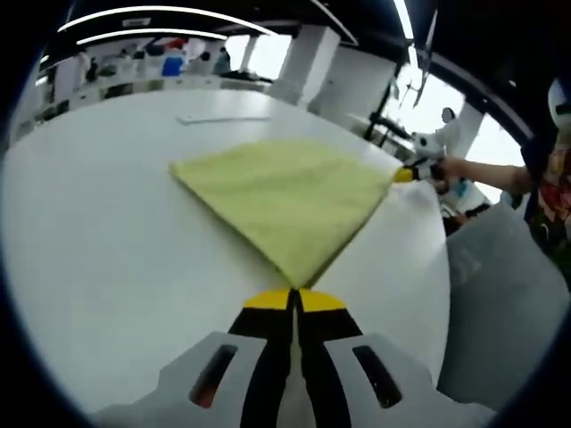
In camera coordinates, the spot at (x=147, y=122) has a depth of 29.6 cm.
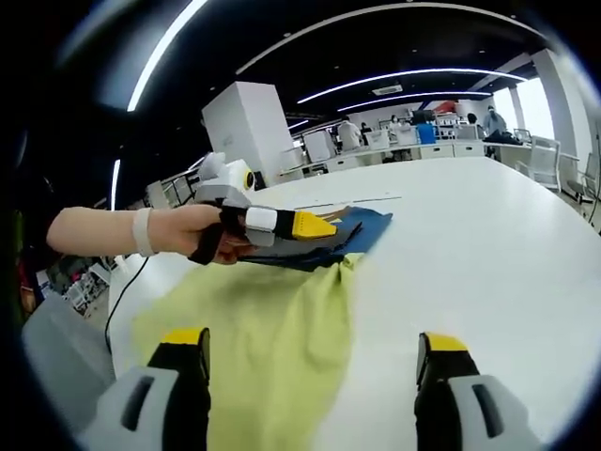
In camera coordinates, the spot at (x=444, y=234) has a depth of 22.6 cm.
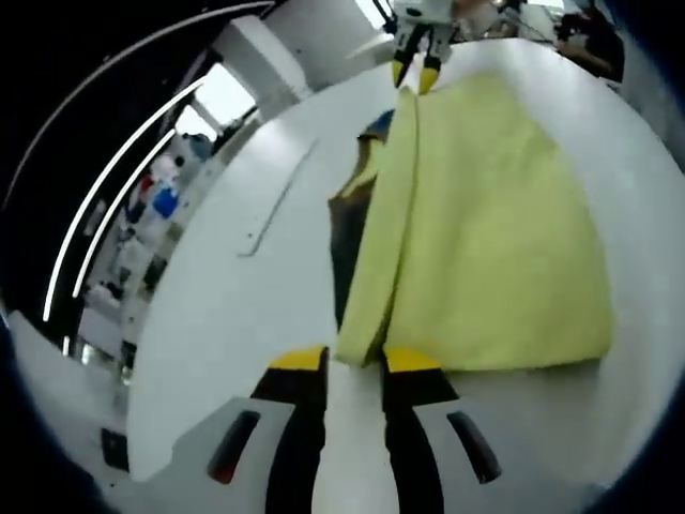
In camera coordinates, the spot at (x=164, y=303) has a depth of 42.6 cm.
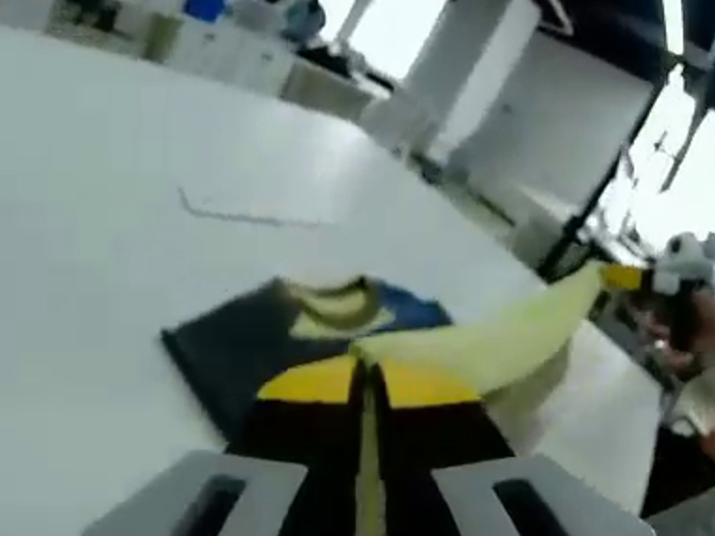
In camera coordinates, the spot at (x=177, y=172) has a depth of 46.6 cm.
